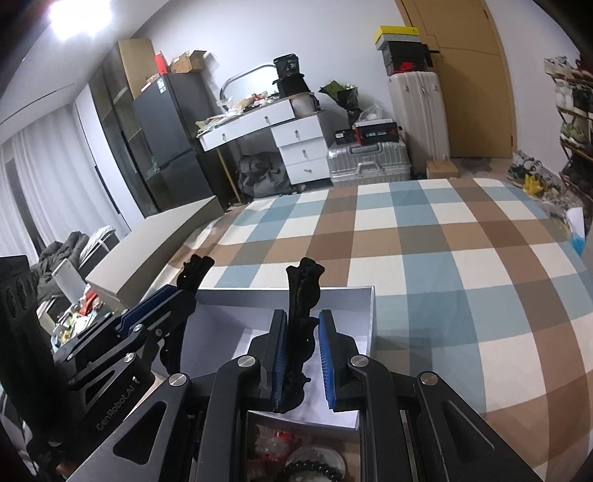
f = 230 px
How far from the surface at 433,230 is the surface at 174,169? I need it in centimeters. About 210.5cm.
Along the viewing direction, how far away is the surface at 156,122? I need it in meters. About 1.409m.
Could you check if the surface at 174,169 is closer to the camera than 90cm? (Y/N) N.
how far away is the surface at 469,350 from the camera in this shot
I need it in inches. About 5.6in.
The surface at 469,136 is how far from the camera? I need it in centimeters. About 135.1cm.
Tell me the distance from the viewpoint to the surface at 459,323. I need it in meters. About 0.165m.
